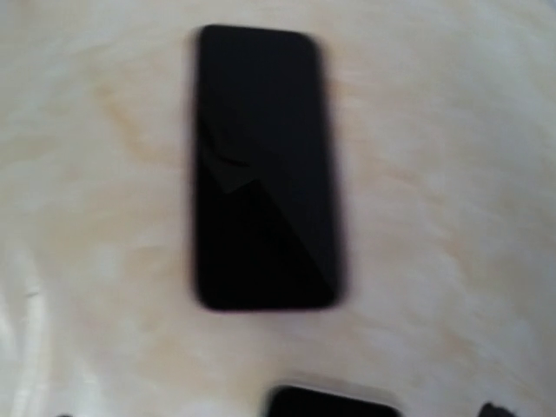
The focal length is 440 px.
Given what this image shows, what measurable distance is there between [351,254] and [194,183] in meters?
0.084

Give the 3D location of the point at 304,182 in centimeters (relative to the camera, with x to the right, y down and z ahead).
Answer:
(1.5, -1.3, 21.8)

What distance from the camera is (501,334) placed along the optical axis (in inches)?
8.73

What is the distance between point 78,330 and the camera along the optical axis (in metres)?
0.182

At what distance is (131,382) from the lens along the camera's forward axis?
0.181 metres

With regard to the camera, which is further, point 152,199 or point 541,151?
point 541,151

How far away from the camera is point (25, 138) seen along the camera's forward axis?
7.77 inches

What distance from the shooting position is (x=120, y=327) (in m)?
0.186

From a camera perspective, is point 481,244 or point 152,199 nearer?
point 152,199

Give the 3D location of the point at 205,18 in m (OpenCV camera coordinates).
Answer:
(-0.038, -0.105, 0.232)

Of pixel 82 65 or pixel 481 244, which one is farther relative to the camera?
pixel 481 244

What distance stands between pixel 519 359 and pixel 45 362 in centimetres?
24.2

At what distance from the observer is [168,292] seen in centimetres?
19.4

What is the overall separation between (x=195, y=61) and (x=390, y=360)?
7.08 inches

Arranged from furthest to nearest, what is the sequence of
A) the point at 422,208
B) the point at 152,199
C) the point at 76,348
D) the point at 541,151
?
the point at 541,151 > the point at 422,208 > the point at 152,199 > the point at 76,348

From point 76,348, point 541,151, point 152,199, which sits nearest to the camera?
point 76,348

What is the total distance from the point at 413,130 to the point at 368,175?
0.133 ft

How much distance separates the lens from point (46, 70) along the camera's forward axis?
0.681 feet

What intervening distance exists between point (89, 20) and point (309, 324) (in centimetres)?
19.6

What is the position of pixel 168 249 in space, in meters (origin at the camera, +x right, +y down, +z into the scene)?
(-0.048, 0.019, 0.199)

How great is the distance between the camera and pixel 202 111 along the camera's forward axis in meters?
0.216

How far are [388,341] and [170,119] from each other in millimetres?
153

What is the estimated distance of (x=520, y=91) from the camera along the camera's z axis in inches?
10.50
